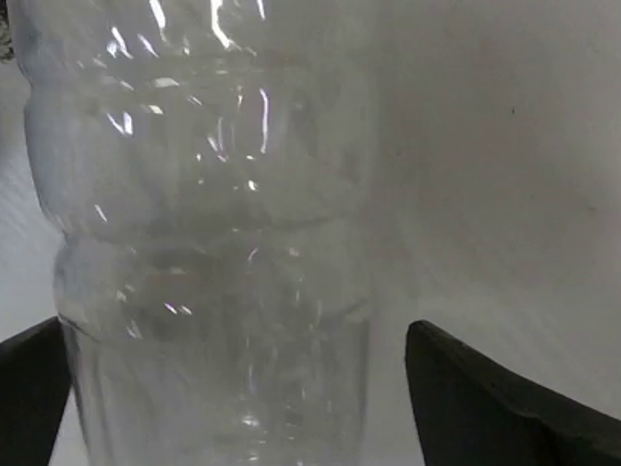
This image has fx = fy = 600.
what depth is the surface at 516,110 at
(in centimeters) Use a full sentence.

The surface at 516,110 appears at a camera distance of 14.8 centimetres.

Straight-line distance, the surface at 594,278 to the surface at 516,110? (in centimeters) Use a full sentence.

A straight line from the surface at 594,278 to the surface at 516,110 would be 5.1 centimetres long.

I need the actual distance from the surface at 334,433 to the surface at 109,43, not the on-screen one. (in centimeters) Reply in plain English.

Straight-line distance, the surface at 334,433 to the surface at 109,43: 12.0 centimetres.

Work out how far the surface at 594,278 is from the camera's viewpoint. (in centimeters) Use a full sentence.

The distance between the lens and the surface at 594,278 is 16.3 centimetres.

Checking: how far is the surface at 336,213 from my camera right now? (in centimeters) Use a full sentence.

As far as I can tell, the surface at 336,213 is 15.2 centimetres from the camera.

Depth check: which is nearer the camera, the surface at 553,454 or the surface at 334,433? Use a full sentence.

In the comparison between the surface at 553,454 and the surface at 334,433, the closer to the camera is the surface at 553,454.

The surface at 360,182 to the surface at 336,213, how far? (in centimeters) Use a full sentence.

The Euclidean distance from the surface at 360,182 to the surface at 336,213 measures 1.0 centimetres.

